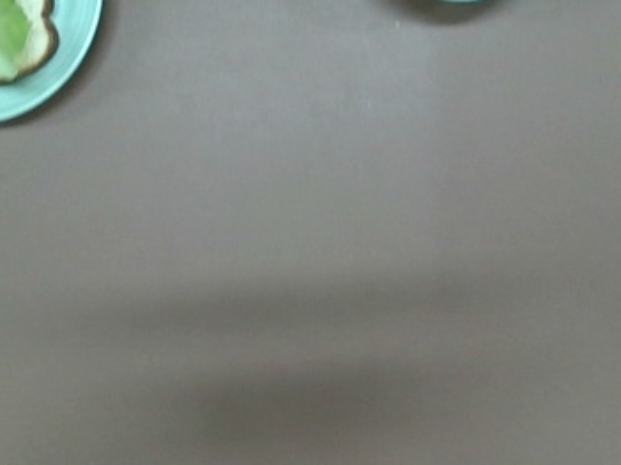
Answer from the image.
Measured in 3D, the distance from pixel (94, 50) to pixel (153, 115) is 2.4in.
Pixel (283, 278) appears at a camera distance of 20.3in.
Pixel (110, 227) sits 20.0in from the camera.
